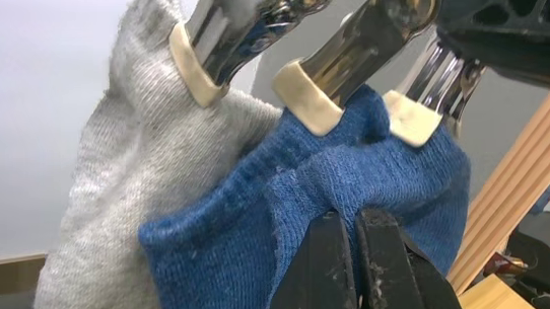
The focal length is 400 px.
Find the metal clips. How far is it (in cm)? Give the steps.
Location: (351, 49)
Opposite edges: (356, 11), (397, 52)
Span in the image = sqrt((397 - 356)^2 + (52 - 11)^2) = 58 px
Real span: about 1.5 cm
Distance = focal length * real span / span in the image = 400 * 1.5 / 58 = 10.3 cm
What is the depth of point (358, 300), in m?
0.076
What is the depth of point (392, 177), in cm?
10.6
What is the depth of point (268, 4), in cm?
9.6
